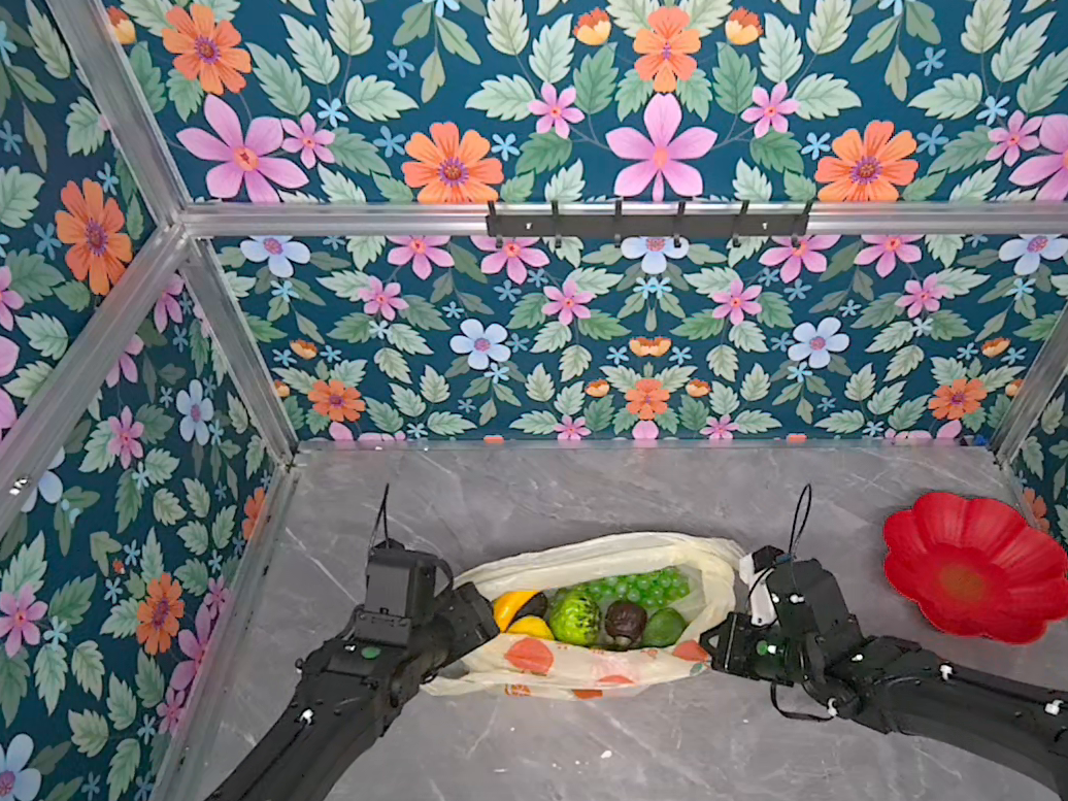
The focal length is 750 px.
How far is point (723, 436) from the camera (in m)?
1.258
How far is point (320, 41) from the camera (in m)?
0.803
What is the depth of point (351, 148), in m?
0.893
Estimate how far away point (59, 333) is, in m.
0.780
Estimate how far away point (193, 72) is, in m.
0.826
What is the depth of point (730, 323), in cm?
110.1
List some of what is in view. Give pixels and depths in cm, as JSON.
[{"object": "red flower-shaped plate", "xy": [977, 567], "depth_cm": 108.7}, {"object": "black hook rack", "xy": [744, 225], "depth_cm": 93.5}]
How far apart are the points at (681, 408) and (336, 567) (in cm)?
58.4
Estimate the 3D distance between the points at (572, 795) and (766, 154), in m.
0.794
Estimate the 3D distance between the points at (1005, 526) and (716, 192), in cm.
62.1
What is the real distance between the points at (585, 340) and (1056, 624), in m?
0.755
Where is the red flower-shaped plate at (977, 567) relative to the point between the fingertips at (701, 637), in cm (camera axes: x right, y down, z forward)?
41.9, -7.2, 17.6
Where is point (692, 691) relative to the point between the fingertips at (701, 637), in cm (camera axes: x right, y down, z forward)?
-0.5, 7.8, 5.6
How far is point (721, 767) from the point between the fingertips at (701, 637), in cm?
15.6
